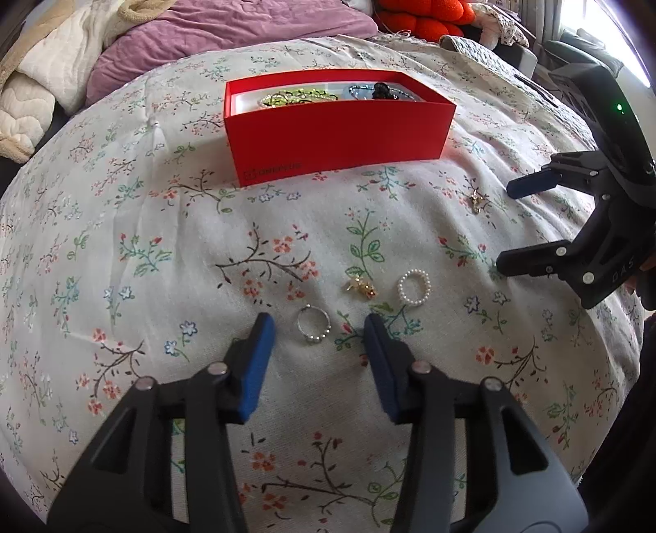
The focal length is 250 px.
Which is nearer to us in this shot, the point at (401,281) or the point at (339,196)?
the point at (401,281)
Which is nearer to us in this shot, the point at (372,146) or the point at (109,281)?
the point at (109,281)
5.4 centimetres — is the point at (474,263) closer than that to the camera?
no
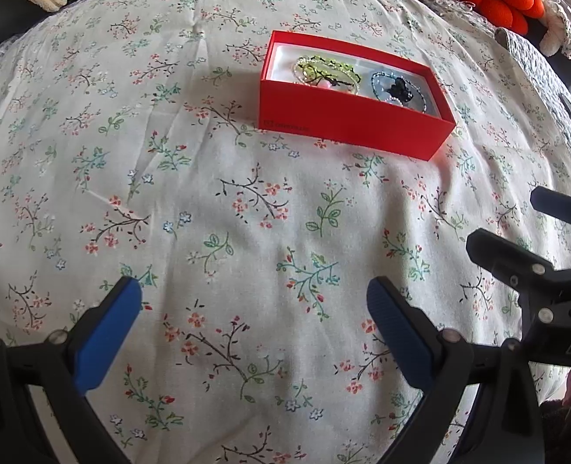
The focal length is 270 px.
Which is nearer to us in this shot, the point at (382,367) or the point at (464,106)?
the point at (382,367)
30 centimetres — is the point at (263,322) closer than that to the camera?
yes
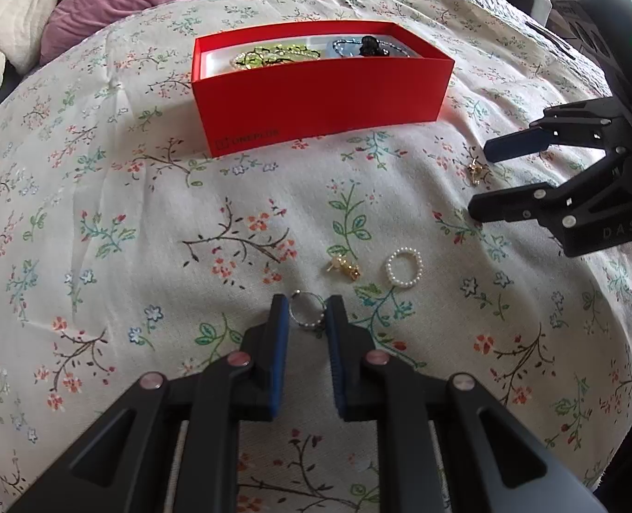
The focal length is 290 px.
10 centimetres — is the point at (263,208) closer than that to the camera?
no
